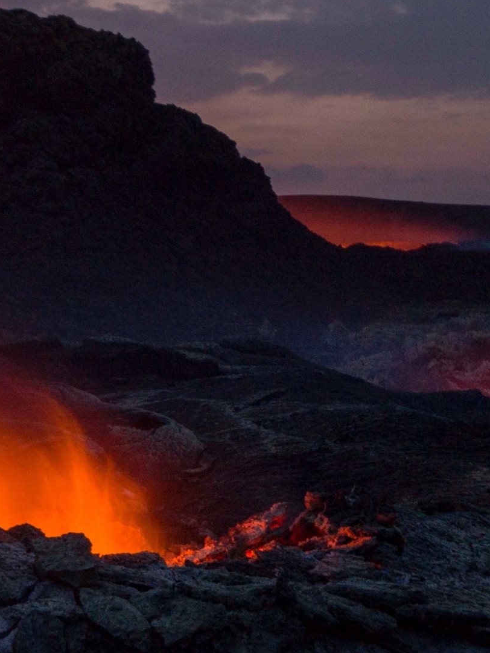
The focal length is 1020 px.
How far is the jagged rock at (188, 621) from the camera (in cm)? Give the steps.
Endpoints: (152, 630), (222, 604)
Real size ≈ 37.1 cm
Apparent size = √((222 − 152)² + (630 − 604)²) = 75 px
Depth = focal length × real size ÷ apparent size = 1020 × 37.1 ÷ 75 = 504.6 cm
